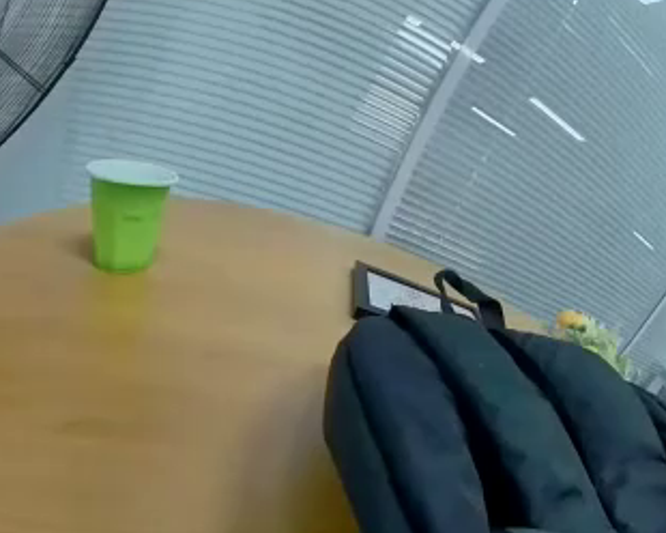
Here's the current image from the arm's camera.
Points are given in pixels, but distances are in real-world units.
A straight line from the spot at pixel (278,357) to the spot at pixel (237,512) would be 118 millimeters long.
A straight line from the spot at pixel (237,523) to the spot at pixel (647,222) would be 1207 millimeters long.
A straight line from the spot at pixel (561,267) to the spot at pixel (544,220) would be 164 millimeters long.
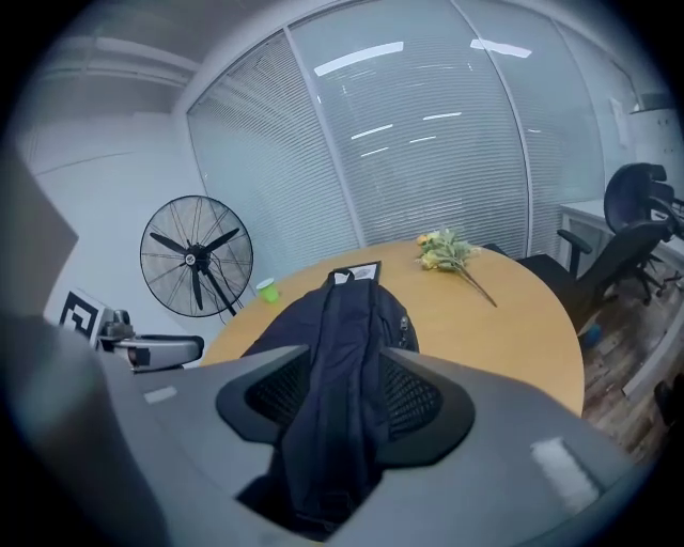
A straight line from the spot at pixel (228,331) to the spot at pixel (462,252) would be 784 millimeters long.
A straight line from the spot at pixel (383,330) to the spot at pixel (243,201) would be 1223 millimeters long.
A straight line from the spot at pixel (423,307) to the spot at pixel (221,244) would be 1113 millimeters long.
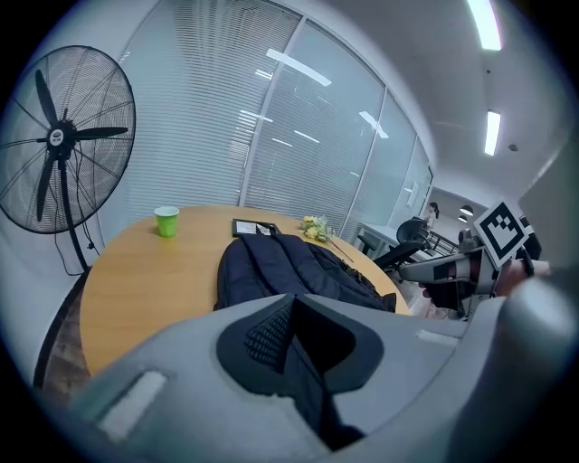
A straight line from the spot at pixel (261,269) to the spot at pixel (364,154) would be 1430 millimeters long.
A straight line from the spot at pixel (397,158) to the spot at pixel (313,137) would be 1363 millimeters long.
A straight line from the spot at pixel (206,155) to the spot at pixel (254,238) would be 672 millimeters long.
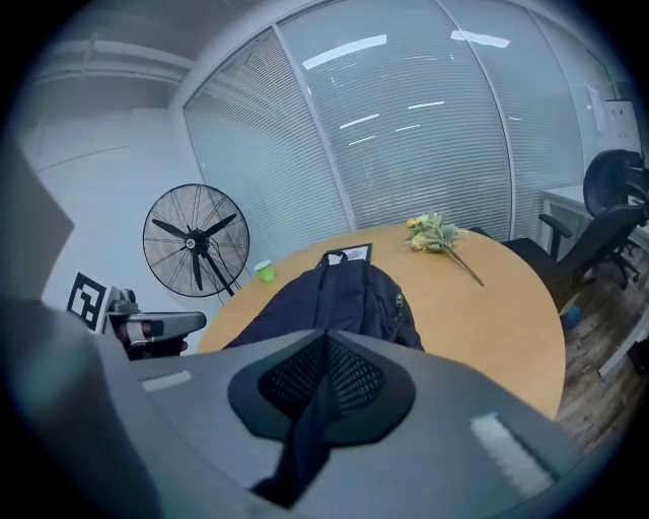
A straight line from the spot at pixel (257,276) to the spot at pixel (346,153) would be 806 millimeters long.
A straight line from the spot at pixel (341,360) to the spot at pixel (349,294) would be 207 millimeters long.
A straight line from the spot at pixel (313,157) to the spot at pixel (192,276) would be 1108 millimeters long.
